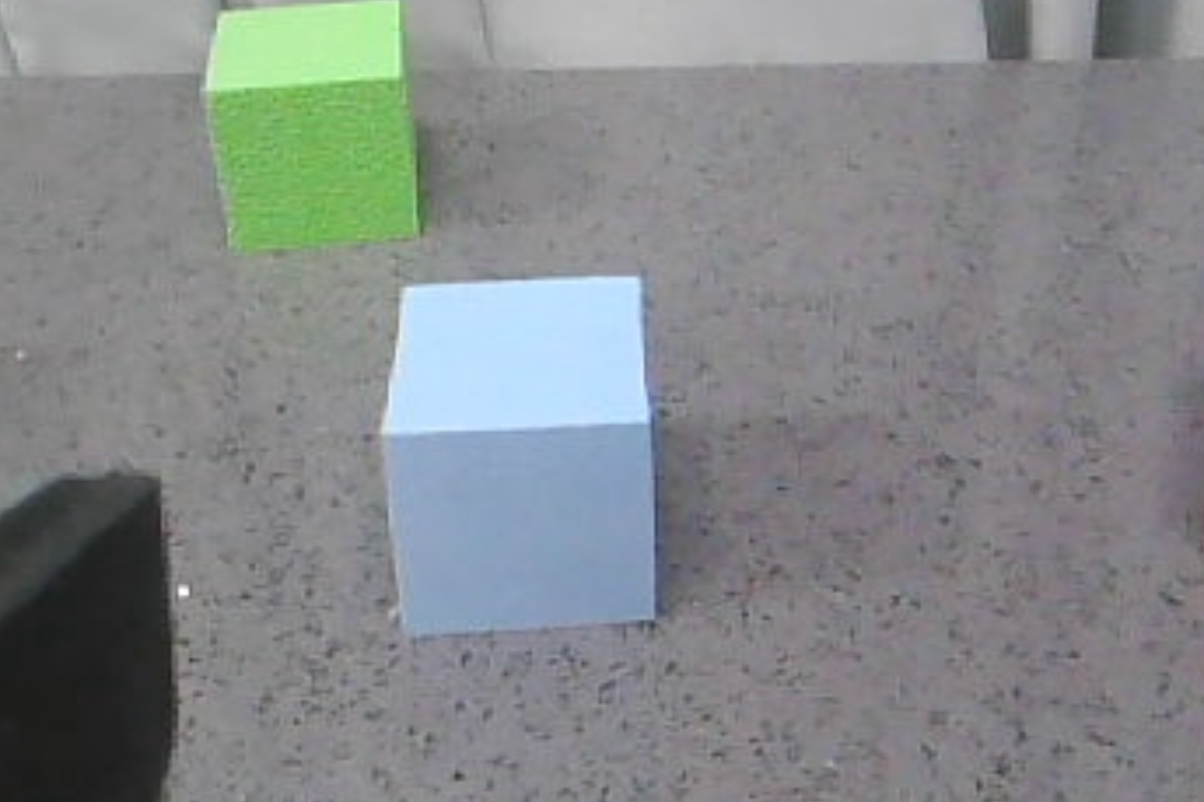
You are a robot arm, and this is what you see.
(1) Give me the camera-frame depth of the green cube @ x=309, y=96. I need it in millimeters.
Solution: 532
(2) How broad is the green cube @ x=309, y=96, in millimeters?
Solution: 61
